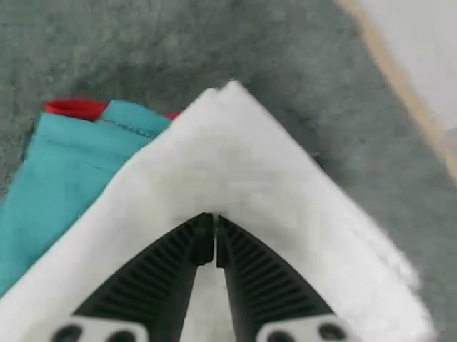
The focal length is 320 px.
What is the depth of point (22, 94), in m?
0.195
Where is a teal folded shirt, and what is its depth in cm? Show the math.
Location: (65, 164)
Edges: (26, 152), (85, 209)
Span in the image = √((85 - 26)² + (209 - 152)²) = 82 px
Actual span ≈ 3.4 cm
Depth = focal length × actual span / span in the image = 320 × 3.4 / 82 = 13.3 cm
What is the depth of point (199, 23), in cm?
22.6
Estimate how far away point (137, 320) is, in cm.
7.9
